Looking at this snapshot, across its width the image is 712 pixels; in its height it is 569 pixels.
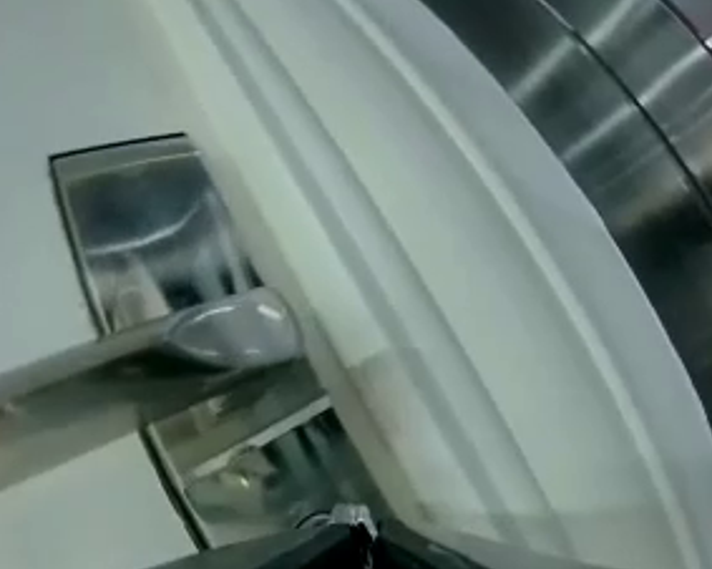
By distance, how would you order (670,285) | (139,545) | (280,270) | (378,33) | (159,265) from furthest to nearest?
(670,285)
(378,33)
(280,270)
(159,265)
(139,545)

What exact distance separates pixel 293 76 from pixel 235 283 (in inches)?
4.75

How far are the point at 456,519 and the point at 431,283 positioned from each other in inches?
3.95

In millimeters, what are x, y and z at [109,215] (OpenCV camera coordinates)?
(-102, -32, 144)

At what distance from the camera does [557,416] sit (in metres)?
0.15

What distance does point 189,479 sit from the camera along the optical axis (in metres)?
0.11

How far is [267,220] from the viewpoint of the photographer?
0.588 feet

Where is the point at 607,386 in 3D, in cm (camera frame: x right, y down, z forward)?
(12.5, 4.7, 16.3)

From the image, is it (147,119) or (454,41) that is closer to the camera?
(147,119)

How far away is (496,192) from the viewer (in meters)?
0.19

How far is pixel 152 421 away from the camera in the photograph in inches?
4.31

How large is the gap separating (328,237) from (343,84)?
9.9 cm

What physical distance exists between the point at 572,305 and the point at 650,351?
0.17m

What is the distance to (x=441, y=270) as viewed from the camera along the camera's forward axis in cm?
16.5

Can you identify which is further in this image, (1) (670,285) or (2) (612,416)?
(1) (670,285)

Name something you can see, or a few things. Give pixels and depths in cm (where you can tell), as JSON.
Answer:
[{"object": "steel lock plate", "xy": [127, 232], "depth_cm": 14.4}, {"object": "small metal key", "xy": [350, 522]}, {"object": "silver lever handle", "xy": [26, 411]}]

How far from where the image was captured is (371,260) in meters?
0.16

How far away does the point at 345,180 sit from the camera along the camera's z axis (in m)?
0.17
